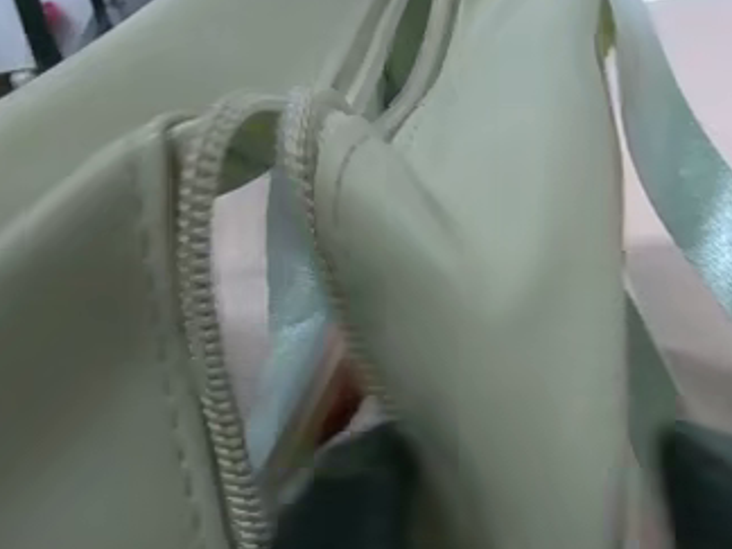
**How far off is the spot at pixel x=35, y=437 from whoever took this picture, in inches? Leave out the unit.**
3.5

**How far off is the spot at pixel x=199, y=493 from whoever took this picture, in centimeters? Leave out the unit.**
9.1

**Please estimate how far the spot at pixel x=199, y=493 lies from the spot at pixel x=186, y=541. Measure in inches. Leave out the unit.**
0.2

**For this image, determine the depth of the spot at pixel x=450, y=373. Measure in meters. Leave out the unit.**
0.086

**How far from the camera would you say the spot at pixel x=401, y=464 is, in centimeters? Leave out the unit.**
8.7

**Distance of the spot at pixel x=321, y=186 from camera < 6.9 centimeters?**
No.

